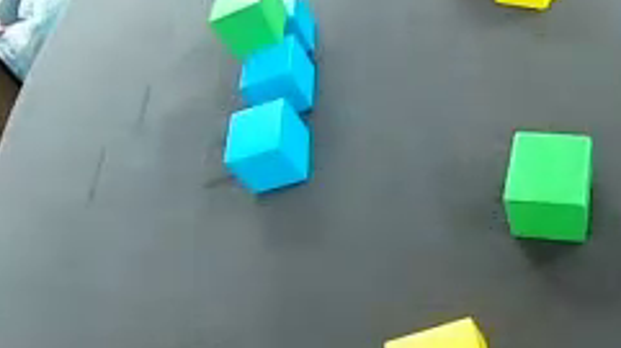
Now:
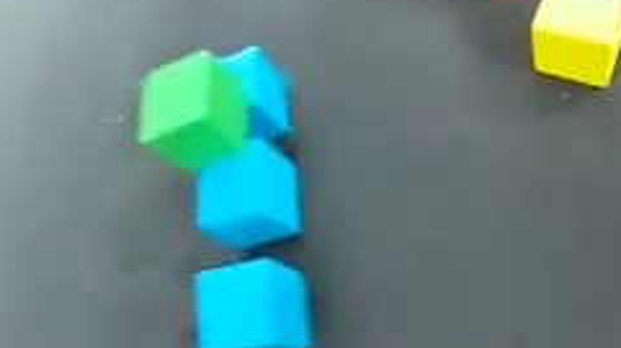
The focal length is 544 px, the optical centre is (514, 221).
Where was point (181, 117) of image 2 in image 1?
[239, 3]
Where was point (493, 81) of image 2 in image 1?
[465, 14]
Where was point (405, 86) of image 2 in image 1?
[402, 18]
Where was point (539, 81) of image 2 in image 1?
[497, 9]
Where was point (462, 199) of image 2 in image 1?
[435, 80]
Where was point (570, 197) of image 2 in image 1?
[515, 74]
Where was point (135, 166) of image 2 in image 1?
[189, 84]
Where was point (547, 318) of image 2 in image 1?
[492, 149]
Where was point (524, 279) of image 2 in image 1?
[476, 125]
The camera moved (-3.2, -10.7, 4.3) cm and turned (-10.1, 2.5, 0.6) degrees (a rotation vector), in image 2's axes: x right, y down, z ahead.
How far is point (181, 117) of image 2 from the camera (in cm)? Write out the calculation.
Match in image 1: (239, 3)
Lens distortion: too large to triangulate
Depth ~ 15.6 cm
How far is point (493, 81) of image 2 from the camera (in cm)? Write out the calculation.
Match in image 1: (465, 14)
Lens distortion: too large to triangulate
Depth ~ 21.7 cm
